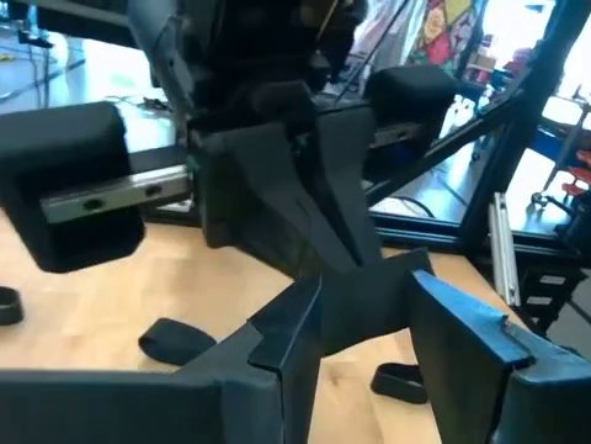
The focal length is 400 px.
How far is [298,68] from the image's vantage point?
17.0 cm

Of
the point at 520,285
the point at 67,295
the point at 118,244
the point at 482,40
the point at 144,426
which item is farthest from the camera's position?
the point at 482,40

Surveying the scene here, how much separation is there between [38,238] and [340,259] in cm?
10.2

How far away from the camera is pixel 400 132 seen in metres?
0.194

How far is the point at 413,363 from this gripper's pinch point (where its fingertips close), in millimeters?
286

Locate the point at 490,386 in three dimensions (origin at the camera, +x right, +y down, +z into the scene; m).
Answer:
(0.031, 0.026, 0.060)

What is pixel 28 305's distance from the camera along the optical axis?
332 mm

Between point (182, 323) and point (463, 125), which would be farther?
point (463, 125)

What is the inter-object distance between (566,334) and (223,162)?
2138 millimetres

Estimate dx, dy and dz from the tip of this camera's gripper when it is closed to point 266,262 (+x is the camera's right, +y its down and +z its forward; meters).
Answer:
(-0.031, -0.004, 0.054)

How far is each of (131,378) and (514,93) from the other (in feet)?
1.792

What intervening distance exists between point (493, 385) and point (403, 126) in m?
0.153

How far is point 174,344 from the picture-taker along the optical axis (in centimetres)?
30.1

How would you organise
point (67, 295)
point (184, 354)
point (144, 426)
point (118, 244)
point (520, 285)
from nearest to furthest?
point (144, 426), point (118, 244), point (184, 354), point (67, 295), point (520, 285)

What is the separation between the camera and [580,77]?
3.113 metres

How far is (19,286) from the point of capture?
0.347 meters

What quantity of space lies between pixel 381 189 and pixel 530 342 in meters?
0.446

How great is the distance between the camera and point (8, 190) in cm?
12.4

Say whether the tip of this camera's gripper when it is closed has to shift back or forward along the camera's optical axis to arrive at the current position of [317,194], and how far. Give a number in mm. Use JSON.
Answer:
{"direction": "forward", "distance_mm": 44}

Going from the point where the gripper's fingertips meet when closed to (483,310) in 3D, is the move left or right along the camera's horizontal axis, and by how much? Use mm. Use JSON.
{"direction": "right", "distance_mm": 19}

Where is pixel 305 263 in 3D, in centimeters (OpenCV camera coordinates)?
(0.4, 1.4, 13.9)

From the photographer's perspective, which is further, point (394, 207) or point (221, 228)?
point (394, 207)

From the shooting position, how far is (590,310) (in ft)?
6.595

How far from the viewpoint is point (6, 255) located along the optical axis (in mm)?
376

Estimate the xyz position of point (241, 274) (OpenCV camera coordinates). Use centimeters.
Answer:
(-5.5, 5.5, 42.4)

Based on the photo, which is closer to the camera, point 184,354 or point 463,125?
point 184,354

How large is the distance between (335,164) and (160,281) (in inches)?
11.26
